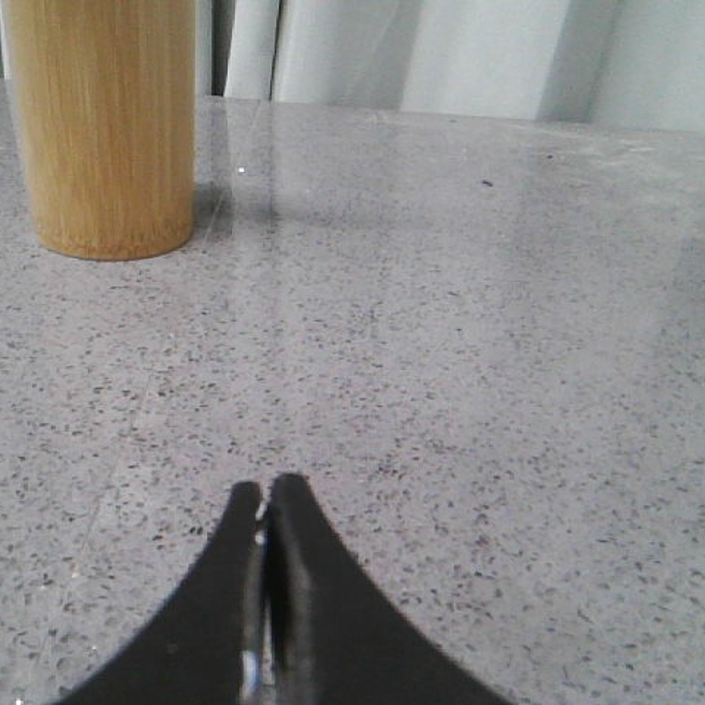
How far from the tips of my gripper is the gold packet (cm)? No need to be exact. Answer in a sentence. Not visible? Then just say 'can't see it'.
can't see it

From fingertips to the bamboo holder, what's the distance (cm)? No need to be exact. Answer in a sentence. Not visible? Then just say 'can't see it'.
The bamboo holder lies roughly 24 cm from the fingertips.

